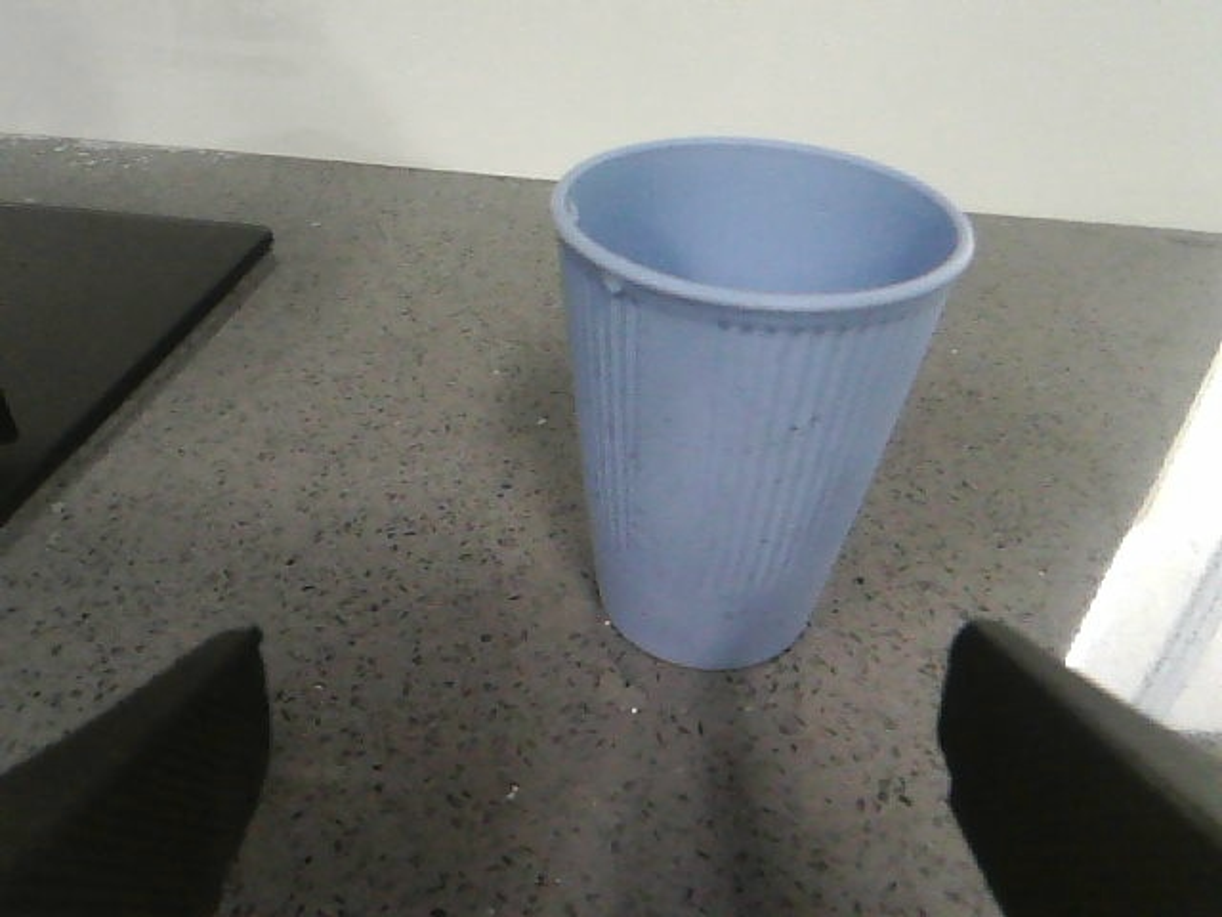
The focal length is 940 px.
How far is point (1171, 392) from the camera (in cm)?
34.7
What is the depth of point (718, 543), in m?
0.186
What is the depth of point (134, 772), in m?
0.076
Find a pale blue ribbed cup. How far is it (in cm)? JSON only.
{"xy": [749, 377], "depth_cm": 15.7}
